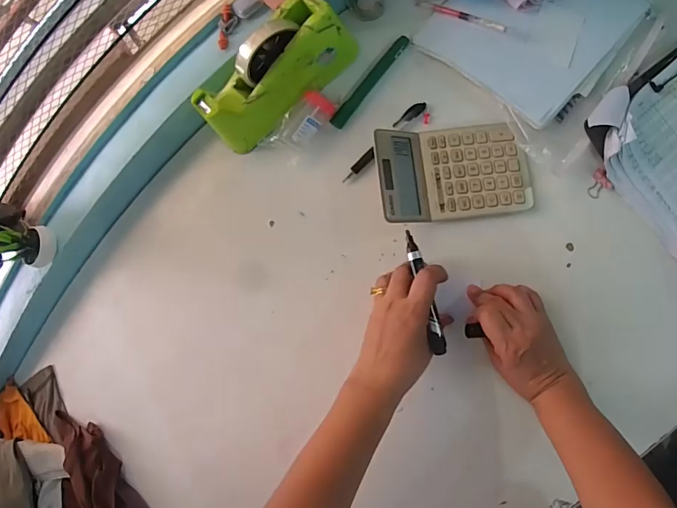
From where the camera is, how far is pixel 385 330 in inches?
16.65

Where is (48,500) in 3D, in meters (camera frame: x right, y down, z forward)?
(-0.554, 0.403, 0.594)

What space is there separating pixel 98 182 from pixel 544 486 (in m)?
0.708

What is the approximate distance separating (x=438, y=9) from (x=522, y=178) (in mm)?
256

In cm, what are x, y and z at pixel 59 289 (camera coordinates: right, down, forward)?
(-46.4, 3.6, 63.2)

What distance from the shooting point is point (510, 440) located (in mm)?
454

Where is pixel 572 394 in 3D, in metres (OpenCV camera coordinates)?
(0.235, 0.138, 0.389)

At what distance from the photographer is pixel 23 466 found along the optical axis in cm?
57.5

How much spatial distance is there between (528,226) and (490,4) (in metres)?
0.297

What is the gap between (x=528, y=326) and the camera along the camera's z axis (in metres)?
0.413

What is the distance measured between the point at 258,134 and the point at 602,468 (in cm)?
52.4

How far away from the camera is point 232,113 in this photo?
0.499 meters

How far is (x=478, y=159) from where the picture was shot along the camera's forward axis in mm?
481

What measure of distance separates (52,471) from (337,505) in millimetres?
565

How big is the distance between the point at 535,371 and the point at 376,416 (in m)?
0.169

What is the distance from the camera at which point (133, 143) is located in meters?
0.546

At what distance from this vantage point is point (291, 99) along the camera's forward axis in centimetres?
52.1

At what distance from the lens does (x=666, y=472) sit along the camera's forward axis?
0.937m
